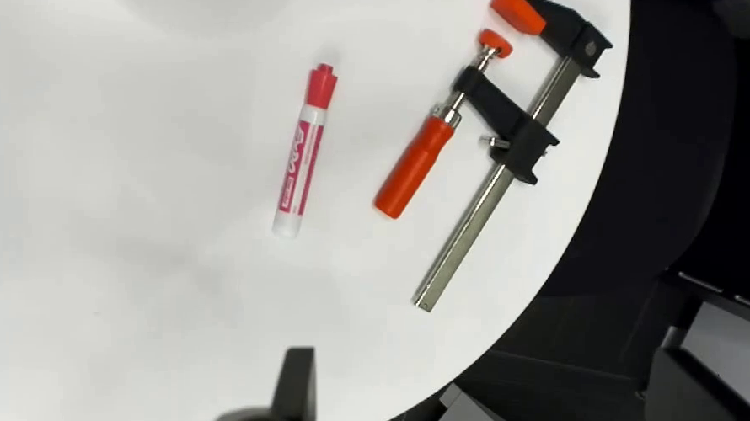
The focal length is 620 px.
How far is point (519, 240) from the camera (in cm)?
54.7
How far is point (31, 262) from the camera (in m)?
0.400
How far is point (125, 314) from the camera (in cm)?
43.7
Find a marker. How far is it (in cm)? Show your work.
Position in the image: (324, 80)
Opposite edges: (283, 235), (326, 64)
Size in pixels = √((326 − 283)² + (235 − 64)²) = 176 px
True size ≈ 12.4 cm
Distance from the camera = focal length × true size ÷ size in pixels = 620 × 12.4 ÷ 176 = 43.7 cm
